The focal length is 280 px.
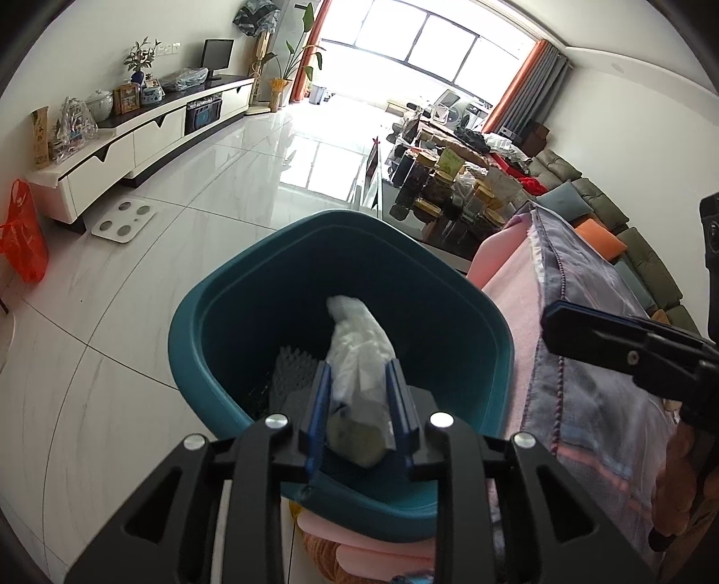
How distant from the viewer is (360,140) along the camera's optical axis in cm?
238.1

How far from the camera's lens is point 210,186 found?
122.9 centimetres

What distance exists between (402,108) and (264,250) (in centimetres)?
436.3

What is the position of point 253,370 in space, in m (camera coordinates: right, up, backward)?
(-0.097, -0.065, -0.231)

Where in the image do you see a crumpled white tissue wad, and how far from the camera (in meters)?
(360, 351), 0.123 meters

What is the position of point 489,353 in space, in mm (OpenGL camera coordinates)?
(102, -44, -203)

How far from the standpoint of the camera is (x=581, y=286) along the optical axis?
182 millimetres

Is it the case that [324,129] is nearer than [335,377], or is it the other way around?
[335,377]

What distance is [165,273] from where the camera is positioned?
83.4 centimetres

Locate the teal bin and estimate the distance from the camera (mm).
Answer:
(189, 324), 116 mm

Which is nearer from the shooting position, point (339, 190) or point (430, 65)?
point (339, 190)

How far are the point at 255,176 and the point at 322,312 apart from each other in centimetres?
148.6

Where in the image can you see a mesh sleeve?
(290, 371)

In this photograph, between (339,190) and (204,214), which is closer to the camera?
(204,214)

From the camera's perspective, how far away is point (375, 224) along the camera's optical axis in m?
0.231

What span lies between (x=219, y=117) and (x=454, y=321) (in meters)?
2.251

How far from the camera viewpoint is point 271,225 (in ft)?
3.919

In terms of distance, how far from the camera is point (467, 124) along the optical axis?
3179 mm

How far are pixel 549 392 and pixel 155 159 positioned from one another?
1.818 m

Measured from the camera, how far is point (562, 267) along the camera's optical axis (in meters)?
0.185
